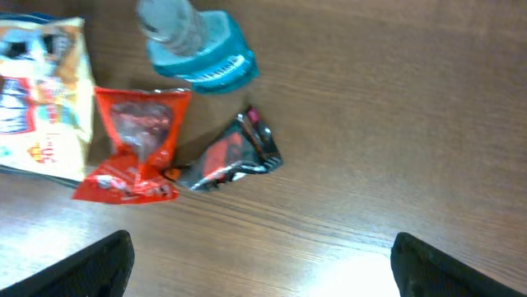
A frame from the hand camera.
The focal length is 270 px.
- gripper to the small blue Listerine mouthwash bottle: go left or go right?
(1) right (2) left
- 2
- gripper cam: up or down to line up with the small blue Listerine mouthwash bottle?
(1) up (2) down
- 1
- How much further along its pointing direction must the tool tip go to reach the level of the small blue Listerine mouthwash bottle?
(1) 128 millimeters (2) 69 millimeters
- 1
